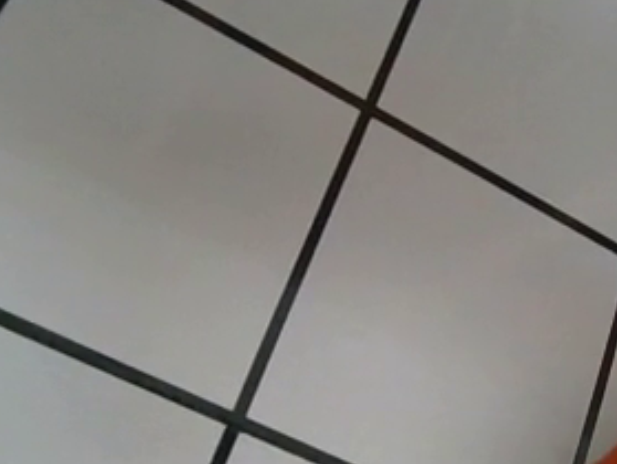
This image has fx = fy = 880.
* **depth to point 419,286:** 251 millimetres
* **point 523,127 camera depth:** 278 millimetres
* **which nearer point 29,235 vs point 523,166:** point 29,235
